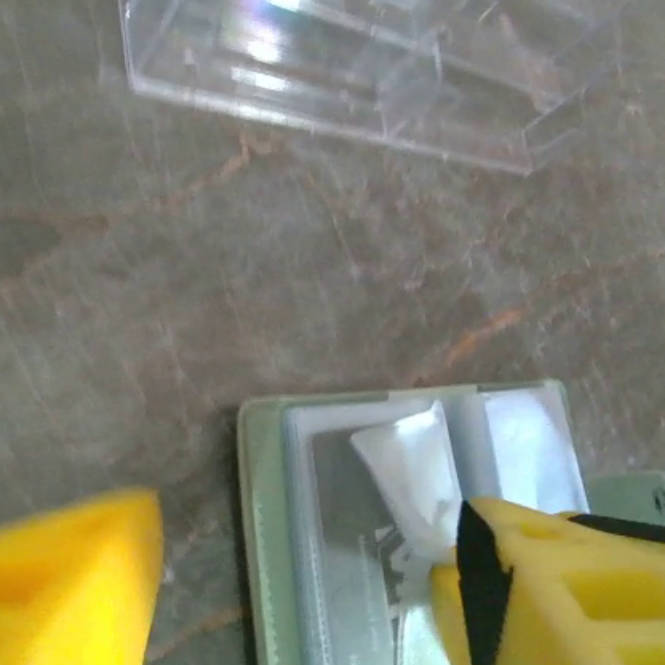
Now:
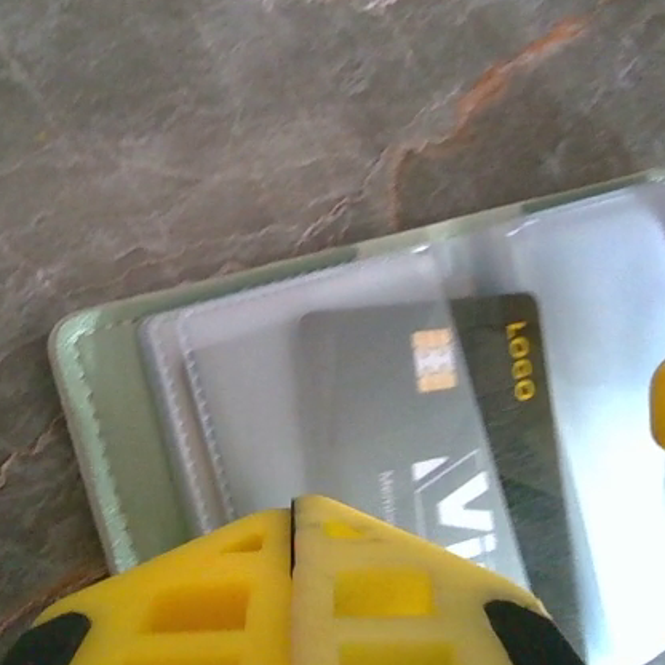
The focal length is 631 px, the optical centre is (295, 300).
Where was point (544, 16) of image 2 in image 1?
[497, 305]
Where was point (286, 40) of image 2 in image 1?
[362, 300]
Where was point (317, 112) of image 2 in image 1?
[373, 346]
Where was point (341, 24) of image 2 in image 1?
[390, 295]
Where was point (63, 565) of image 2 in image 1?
[211, 609]
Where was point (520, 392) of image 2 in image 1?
hidden
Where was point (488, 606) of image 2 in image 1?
on the gripper
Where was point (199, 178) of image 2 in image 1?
[309, 376]
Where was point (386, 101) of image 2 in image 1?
[409, 345]
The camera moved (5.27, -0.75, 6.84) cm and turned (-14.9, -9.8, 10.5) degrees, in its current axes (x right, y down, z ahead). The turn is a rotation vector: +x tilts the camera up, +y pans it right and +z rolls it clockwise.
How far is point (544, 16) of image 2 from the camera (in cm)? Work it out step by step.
Same point in image 1: (497, 305)
Lens distortion: small
Without the rotation = (497, 305) rotated by (14.9, 9.8, -10.5) degrees = (617, 79)
Parallax in x = 617 - 544 = 73 px
Pixels from centre = 617 - 295 = 322 px
Depth = (focal length * move right - pixels from centre * move ahead) / parallax = (631 * 5.27 - 322 * 6.84) / 73 = (3325.37 - 2202.48) / 73 = 1122.89 / 73 = 15.4 cm
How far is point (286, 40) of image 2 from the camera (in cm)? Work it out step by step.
Same point in image 1: (362, 300)
Lens distortion: small
Without the rotation = (362, 300) rotated by (14.9, 9.8, -10.5) degrees = (462, 106)
Parallax in x = 462 - 286 = 176 px
Pixels from centre = 462 - 295 = 167 px
Depth = (focal length * move right - pixels from centre * move ahead) / parallax = (631 * 5.27 - 167 * 6.84) / 176 = (3325.37 - 1142.28) / 176 = 2183.09 / 176 = 12.4 cm
